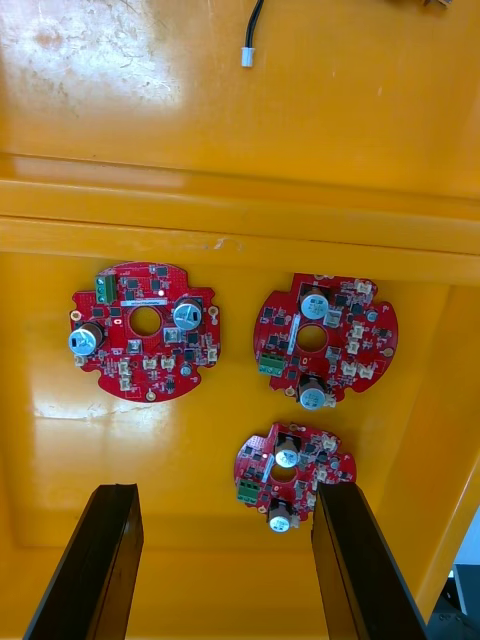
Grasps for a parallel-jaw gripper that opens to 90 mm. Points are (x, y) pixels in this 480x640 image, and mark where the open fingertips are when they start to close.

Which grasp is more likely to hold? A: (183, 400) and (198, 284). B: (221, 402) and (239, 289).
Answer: A

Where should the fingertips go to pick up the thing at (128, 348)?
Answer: [[179, 403], [202, 282]]

